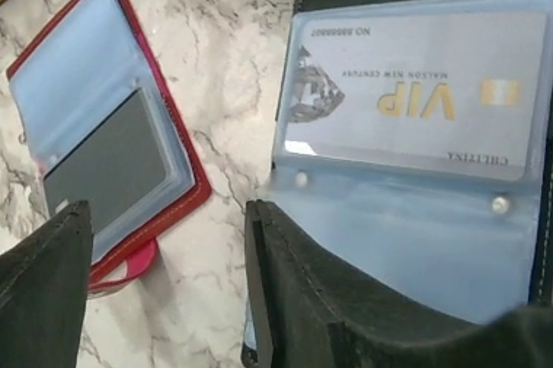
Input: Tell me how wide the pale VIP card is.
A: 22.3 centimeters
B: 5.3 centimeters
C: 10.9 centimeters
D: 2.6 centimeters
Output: B: 5.3 centimeters
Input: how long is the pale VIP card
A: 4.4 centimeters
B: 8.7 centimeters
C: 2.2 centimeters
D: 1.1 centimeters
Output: B: 8.7 centimeters
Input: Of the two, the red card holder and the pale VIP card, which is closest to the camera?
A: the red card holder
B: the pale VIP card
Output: B: the pale VIP card
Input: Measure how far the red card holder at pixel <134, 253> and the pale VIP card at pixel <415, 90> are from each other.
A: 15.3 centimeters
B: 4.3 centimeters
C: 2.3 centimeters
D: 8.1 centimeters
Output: A: 15.3 centimeters
